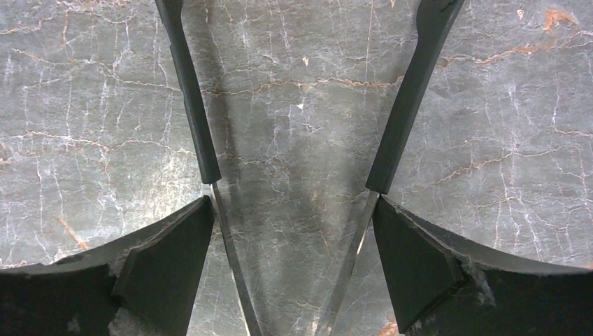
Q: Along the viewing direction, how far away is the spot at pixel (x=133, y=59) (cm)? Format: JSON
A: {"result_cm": 15.3}
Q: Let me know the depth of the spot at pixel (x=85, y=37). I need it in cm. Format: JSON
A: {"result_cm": 15.2}
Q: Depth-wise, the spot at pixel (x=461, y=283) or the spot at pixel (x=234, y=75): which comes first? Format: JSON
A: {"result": "spot at pixel (x=461, y=283)"}
